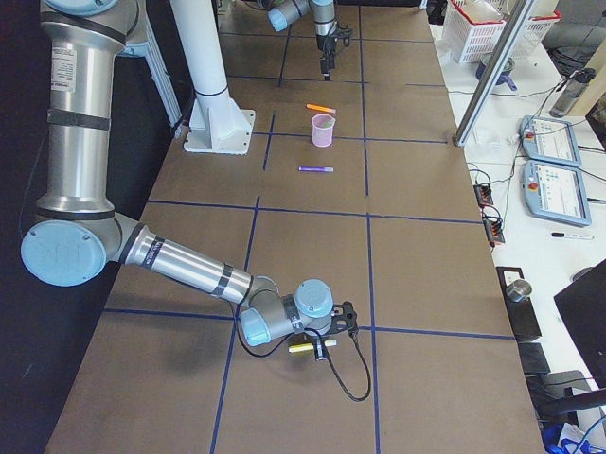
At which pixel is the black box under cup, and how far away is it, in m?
(522, 315), 1.067 m
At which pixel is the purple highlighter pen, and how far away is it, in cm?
(302, 167), 136.4 cm
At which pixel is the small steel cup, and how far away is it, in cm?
(518, 289), 108.3 cm
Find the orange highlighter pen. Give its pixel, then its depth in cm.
(329, 110), 157.2 cm
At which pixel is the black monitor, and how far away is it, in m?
(581, 305), 0.910 m
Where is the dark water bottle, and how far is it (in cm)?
(575, 83), 162.6 cm
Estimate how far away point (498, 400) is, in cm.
89.8
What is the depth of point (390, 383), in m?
0.92
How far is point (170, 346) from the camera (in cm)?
97.9
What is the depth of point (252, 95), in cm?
163.4
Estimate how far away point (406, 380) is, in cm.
92.8
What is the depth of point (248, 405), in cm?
89.4
